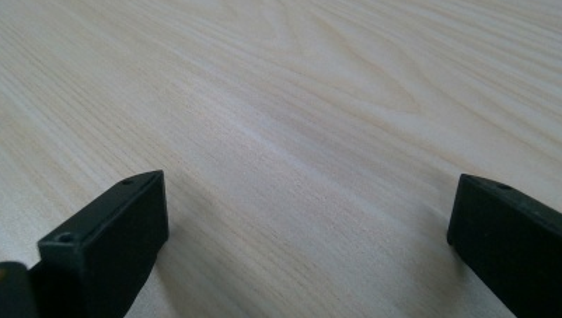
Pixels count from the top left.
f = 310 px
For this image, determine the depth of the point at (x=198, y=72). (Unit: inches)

5 inches

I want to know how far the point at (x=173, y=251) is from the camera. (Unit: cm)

10 centimetres

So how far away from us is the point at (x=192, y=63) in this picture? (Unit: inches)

5 inches

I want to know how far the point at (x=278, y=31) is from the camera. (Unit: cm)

14 centimetres

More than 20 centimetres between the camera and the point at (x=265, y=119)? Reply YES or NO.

NO

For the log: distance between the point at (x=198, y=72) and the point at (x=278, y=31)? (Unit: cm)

4 centimetres

